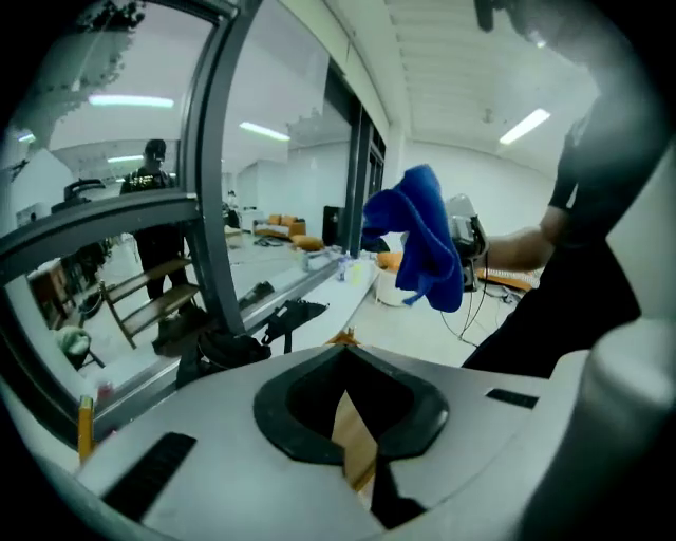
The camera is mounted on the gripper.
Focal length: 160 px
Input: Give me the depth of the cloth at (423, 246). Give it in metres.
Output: About 0.120 m from the camera.
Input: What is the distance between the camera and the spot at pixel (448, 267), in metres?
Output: Maybe 0.112 m.
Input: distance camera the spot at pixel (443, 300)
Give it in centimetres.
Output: 14.5 cm from the camera.
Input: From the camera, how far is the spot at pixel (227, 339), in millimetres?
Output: Close to 543 mm.
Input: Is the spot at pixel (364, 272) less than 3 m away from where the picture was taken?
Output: Yes.
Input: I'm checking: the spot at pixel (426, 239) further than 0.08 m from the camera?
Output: Yes.
